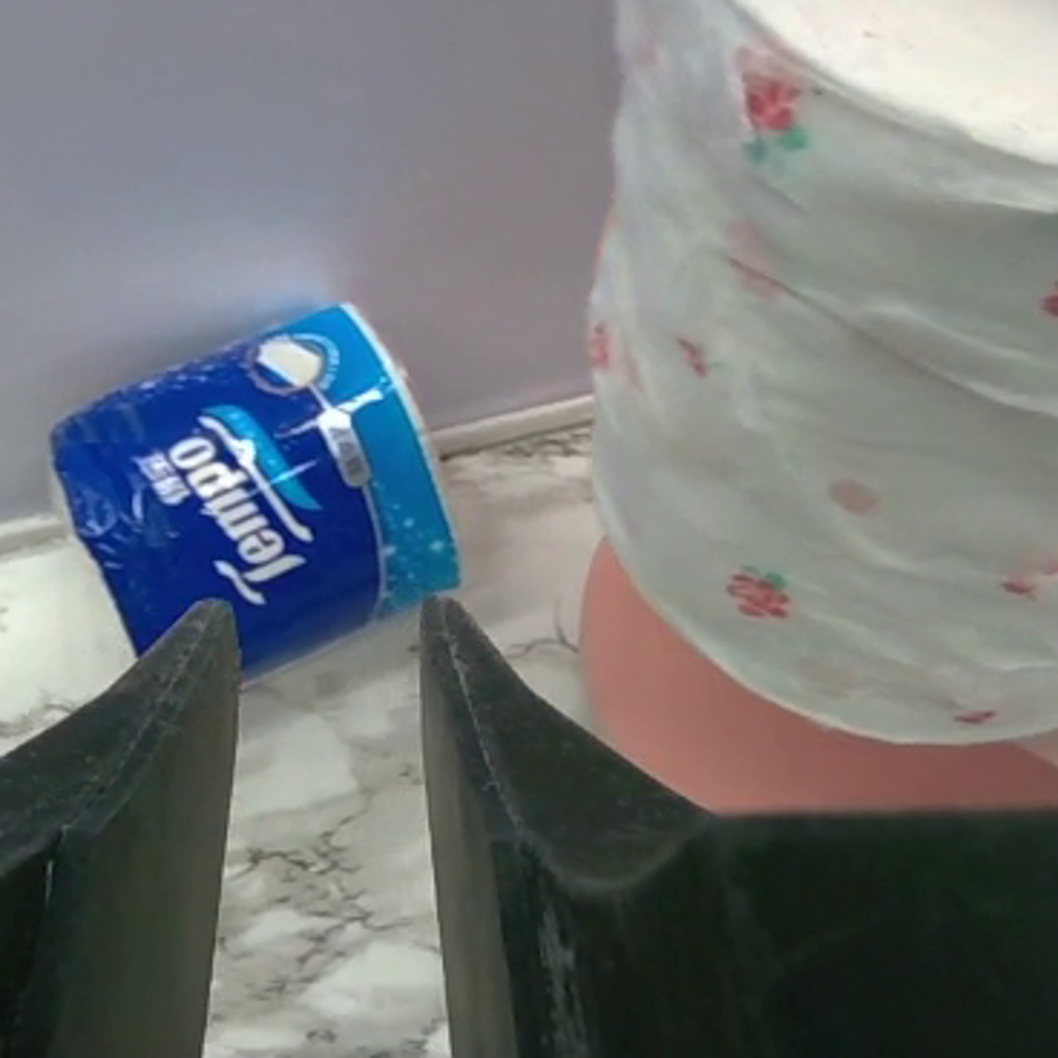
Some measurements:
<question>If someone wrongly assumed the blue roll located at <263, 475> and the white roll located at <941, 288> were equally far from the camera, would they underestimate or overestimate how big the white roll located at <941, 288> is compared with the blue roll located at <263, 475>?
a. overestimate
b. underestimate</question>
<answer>a.</answer>
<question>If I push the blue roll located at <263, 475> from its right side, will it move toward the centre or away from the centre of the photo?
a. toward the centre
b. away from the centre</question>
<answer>b.</answer>
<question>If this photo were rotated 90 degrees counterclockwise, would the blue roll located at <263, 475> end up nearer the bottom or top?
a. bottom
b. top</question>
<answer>a.</answer>
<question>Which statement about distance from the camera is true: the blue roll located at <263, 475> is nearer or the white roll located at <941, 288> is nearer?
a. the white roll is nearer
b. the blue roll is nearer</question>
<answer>a.</answer>
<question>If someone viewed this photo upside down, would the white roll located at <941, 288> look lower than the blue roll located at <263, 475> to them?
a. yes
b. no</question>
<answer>a.</answer>
